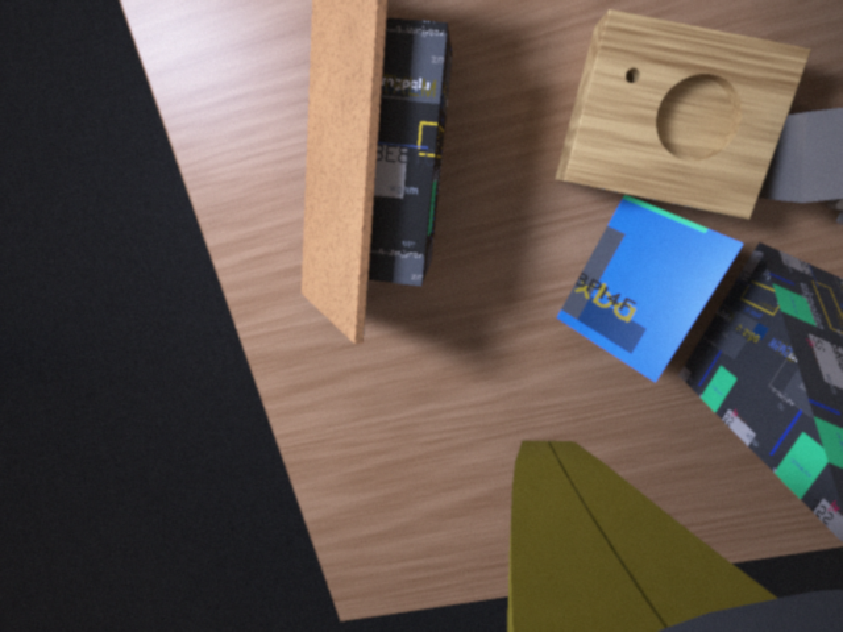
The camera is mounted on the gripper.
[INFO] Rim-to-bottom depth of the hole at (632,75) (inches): 0.4
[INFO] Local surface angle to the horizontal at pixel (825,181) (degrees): 0
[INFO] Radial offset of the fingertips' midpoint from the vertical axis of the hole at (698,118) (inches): 5.3
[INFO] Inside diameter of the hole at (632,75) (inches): 0.3
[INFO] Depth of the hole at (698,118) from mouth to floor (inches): 0.4
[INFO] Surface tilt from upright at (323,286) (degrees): 32
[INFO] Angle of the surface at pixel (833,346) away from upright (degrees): 29
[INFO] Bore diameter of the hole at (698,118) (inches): 1.6
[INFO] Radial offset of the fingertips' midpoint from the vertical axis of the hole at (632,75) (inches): 5.2
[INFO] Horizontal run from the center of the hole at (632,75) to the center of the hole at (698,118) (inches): 1.6
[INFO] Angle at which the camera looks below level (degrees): 74
